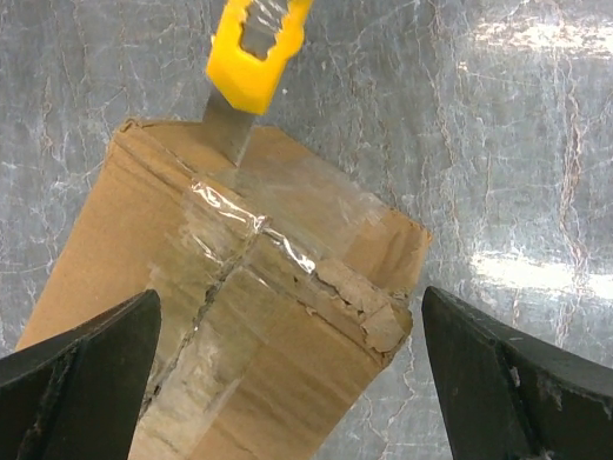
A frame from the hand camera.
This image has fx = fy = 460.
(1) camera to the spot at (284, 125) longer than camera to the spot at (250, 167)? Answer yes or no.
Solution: Yes.
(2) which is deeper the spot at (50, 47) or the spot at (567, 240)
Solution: The spot at (50, 47).
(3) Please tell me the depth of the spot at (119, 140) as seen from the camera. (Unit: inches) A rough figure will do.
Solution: Roughly 6 in.
